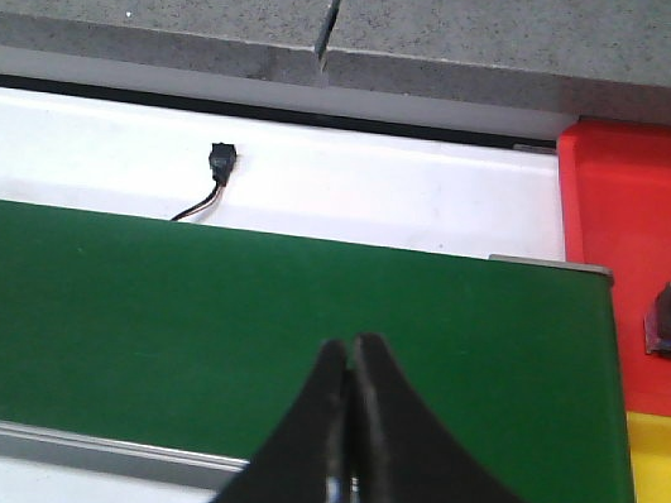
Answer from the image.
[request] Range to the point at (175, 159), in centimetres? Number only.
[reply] 53.9
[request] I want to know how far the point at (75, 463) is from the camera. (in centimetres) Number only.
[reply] 38.5
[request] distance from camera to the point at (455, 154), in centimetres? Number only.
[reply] 53.8
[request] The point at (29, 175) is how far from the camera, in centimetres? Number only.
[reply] 53.3
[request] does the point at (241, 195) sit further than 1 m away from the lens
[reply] no
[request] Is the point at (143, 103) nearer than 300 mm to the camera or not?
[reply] no
